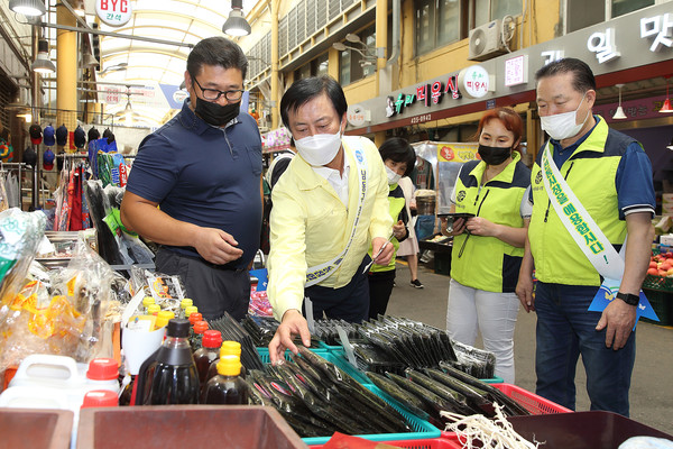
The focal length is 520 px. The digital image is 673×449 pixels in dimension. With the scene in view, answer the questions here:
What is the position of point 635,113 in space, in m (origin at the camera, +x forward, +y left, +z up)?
(8.09, -4.62, 1.71)

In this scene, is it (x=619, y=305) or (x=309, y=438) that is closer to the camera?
(x=309, y=438)

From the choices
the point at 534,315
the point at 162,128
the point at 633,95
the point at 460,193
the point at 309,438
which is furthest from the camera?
the point at 633,95

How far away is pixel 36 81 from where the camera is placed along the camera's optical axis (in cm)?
1504

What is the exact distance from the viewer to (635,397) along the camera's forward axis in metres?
3.73

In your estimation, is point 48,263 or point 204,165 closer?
point 204,165

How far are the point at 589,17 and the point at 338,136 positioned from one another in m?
7.41

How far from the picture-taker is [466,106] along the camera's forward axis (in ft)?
30.2

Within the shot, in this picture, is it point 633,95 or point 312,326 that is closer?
point 312,326

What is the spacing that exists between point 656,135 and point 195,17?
18.8m

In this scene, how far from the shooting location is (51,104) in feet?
54.0

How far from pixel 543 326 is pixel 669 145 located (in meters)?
7.22

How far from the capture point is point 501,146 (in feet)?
9.49

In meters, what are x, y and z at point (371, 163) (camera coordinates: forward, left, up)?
(2.32, -0.16, 0.27)

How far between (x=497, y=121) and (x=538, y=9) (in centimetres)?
690

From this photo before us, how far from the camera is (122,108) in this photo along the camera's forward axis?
3781 cm

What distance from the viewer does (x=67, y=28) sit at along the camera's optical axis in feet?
27.2

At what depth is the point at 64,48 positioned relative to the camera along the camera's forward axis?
12289 mm

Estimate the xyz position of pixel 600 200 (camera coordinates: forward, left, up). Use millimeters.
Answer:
(2133, -1075, 98)

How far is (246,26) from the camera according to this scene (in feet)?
29.5

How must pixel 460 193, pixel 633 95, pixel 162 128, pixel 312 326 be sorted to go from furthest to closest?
pixel 633 95, pixel 460 193, pixel 162 128, pixel 312 326

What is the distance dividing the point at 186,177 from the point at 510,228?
1.67m

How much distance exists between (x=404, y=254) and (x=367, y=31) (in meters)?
9.31
